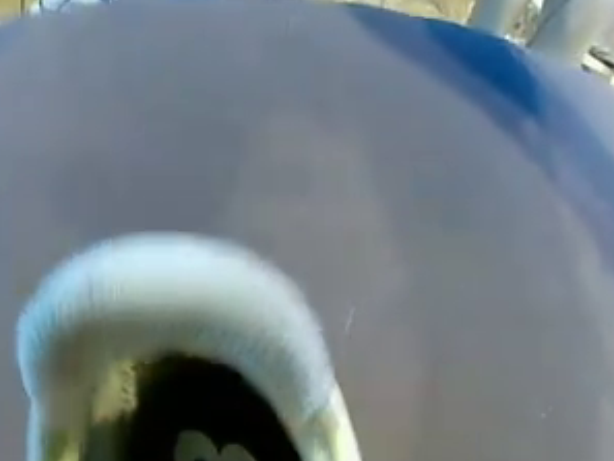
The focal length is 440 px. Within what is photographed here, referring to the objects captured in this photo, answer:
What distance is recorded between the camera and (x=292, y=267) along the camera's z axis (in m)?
0.188

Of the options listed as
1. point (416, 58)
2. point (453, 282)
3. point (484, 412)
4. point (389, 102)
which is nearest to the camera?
point (484, 412)

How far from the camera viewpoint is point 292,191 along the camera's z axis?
205mm

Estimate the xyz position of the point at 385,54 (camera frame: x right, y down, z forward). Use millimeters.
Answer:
(56, -116, 271)

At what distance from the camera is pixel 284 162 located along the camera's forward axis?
0.695ft

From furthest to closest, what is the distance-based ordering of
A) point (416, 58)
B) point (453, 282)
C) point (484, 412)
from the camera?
point (416, 58) > point (453, 282) > point (484, 412)

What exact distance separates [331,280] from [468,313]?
71mm

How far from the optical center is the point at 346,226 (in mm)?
204

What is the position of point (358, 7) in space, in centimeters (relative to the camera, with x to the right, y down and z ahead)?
(4.5, -16.4, 29.2)

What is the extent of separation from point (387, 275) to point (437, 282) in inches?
1.05

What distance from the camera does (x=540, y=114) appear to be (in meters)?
0.293

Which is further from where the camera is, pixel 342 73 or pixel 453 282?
pixel 342 73

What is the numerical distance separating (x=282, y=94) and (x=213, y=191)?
7.4 cm

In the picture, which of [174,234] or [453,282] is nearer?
[174,234]

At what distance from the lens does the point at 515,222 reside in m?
0.235

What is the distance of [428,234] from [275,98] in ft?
0.347

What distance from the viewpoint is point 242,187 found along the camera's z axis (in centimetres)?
20.0

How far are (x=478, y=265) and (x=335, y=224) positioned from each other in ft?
0.258

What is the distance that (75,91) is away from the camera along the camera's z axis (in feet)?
0.677

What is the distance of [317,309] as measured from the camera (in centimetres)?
18.3

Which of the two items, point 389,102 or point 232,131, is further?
point 389,102

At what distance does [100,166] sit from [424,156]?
16.9 centimetres

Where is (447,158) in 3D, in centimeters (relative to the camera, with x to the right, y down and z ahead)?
(8.1, -4.3, 24.1)
